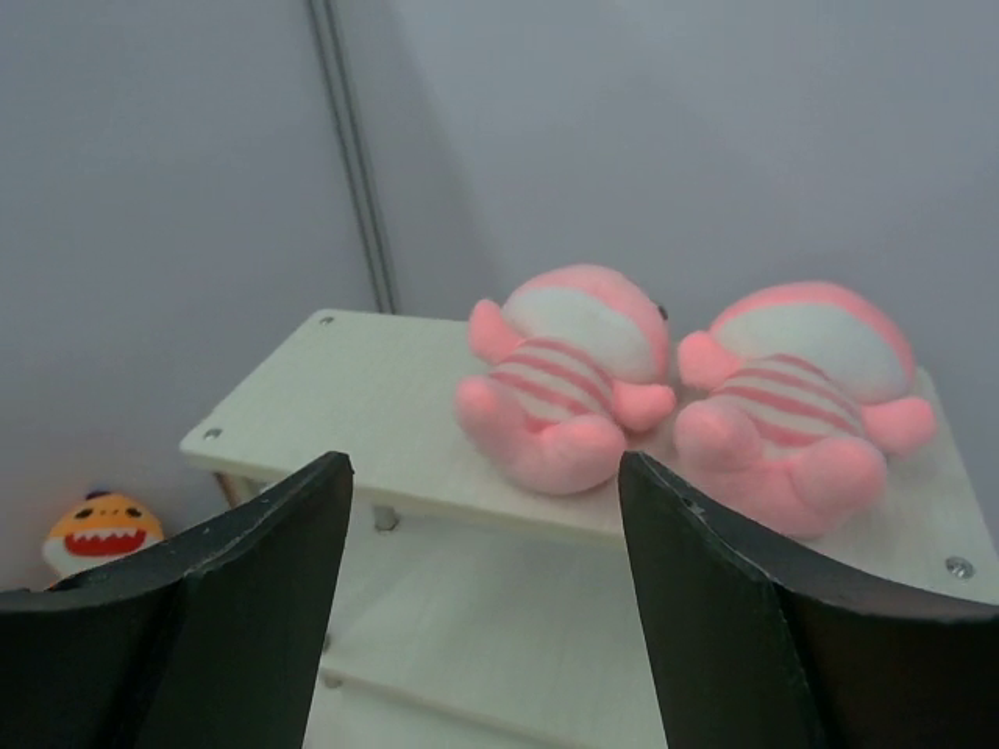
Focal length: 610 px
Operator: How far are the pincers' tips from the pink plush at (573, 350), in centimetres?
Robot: 22 centimetres in a straight line.
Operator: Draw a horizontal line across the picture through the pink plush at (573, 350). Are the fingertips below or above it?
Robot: In the picture, the fingertips are below the pink plush at (573, 350).
